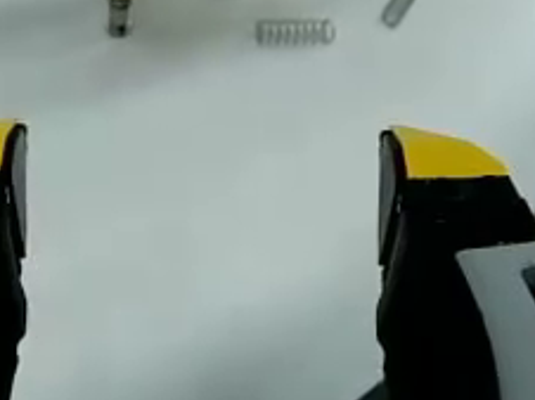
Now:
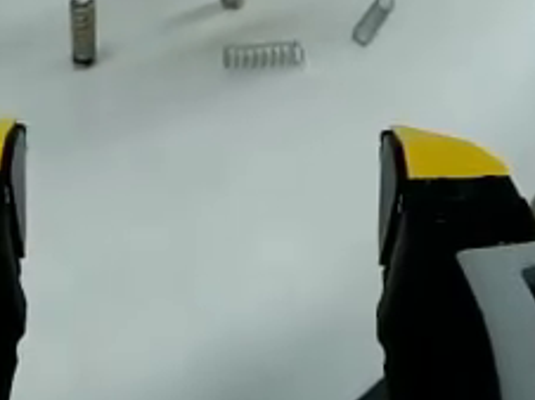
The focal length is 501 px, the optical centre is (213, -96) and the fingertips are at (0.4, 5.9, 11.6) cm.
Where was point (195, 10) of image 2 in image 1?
out of view
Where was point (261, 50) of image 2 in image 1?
[293, 27]
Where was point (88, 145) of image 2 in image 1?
[115, 118]
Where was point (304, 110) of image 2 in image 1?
[326, 91]
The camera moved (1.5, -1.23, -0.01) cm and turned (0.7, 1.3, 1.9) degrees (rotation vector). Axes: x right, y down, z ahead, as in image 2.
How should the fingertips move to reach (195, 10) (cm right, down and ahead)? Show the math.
Same point in image 1: out of view, so can't triangulate
Estimated depth ≈ 35.5 cm
Right of the camera ≈ -1.3 cm
Down from the camera ≈ 7.7 cm
From the fingertips = (right, down, depth) − fingertips = (-1.3, 7.7, 35.5) − (0.4, 5.9, 11.6) = (-1.7, 1.8, 23.9) cm
Between the fingers? no
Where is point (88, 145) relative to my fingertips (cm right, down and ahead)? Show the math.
Same point in image 1: (115, 118)
Lens distortion: too large to triangulate
Estimated depth ≈ 25.1 cm
Right of the camera ≈ -7.0 cm
Down from the camera ≈ 13.5 cm
From the fingertips = (right, down, depth) − fingertips = (-7.0, 13.5, 25.1) − (0.4, 5.9, 11.6) = (-7.4, 7.6, 13.5) cm
Between the fingers? no
